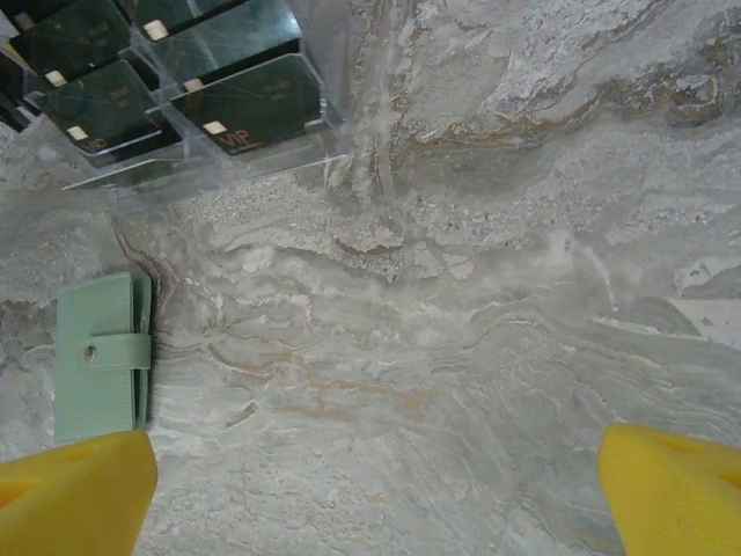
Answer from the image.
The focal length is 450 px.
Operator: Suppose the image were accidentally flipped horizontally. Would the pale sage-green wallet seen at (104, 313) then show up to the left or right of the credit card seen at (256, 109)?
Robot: right
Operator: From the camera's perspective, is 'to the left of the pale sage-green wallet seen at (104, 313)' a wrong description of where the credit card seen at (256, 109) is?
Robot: yes
